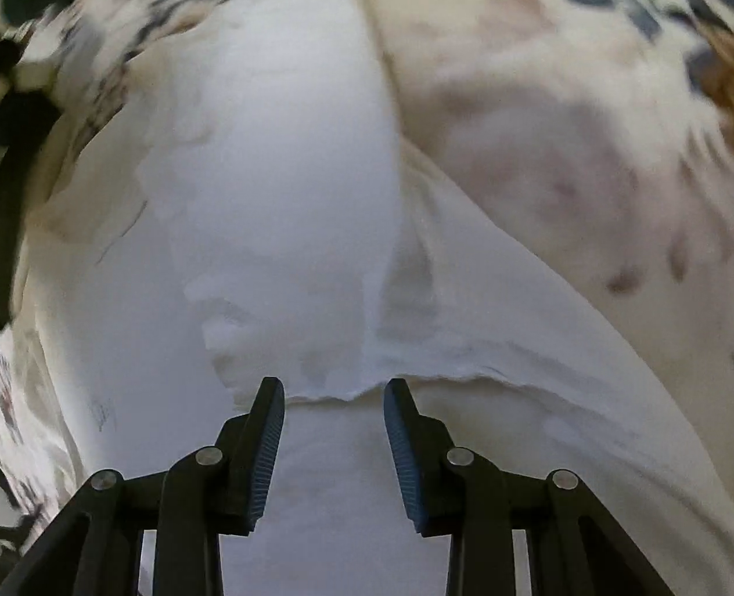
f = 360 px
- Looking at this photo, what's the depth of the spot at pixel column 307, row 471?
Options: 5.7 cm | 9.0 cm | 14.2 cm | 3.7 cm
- 14.2 cm
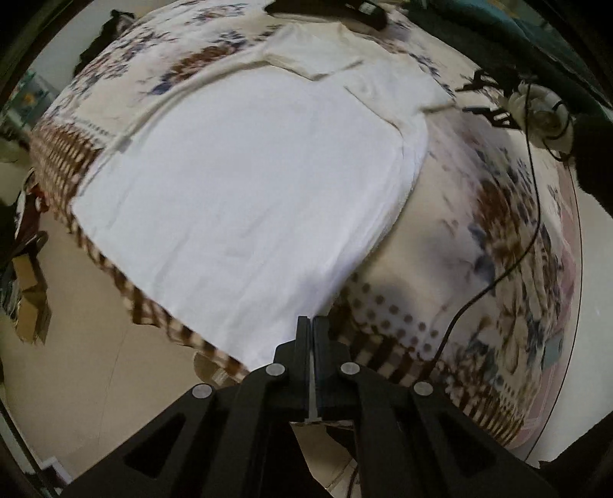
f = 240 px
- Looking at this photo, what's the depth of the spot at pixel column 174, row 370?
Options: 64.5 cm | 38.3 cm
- 64.5 cm
